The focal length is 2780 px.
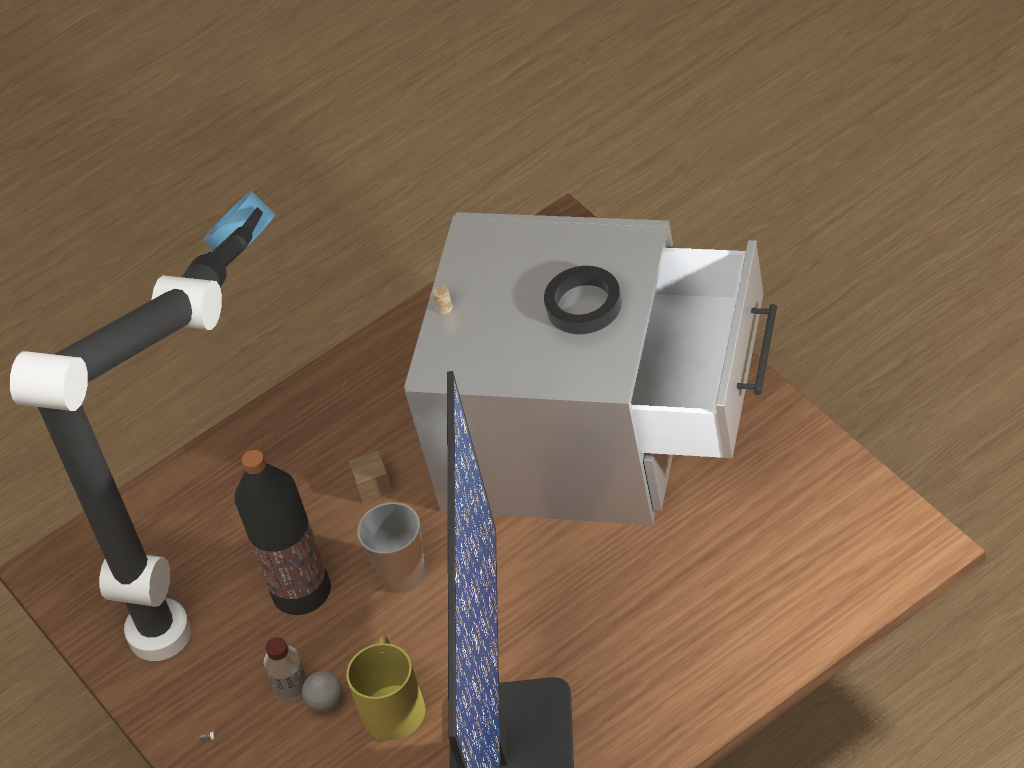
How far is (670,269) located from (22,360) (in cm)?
99.1

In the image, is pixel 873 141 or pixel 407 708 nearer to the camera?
pixel 407 708

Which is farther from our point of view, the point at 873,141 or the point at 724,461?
the point at 873,141

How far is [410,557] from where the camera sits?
3.935 m

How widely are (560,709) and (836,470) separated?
0.554 meters

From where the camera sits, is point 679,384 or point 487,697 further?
point 679,384

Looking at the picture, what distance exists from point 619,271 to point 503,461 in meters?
0.317

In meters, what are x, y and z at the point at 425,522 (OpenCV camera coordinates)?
(-0.127, 0.203, 4.076)

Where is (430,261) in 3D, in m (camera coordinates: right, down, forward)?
(-0.162, -0.244, 5.530)

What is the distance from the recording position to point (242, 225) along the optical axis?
4034 millimetres

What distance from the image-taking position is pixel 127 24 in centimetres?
613.6

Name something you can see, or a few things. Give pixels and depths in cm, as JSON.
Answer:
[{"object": "cylinder", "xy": [442, 299], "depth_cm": 393.0}, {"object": "mug", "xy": [386, 691], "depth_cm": 388.9}]

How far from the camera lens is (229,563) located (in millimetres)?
4085

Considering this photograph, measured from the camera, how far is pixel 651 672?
151.33 inches

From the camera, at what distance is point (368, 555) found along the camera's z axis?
155.22 inches

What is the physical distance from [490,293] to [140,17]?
2415 mm

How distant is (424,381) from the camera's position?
388.0 centimetres

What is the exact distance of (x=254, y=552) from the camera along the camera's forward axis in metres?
3.926
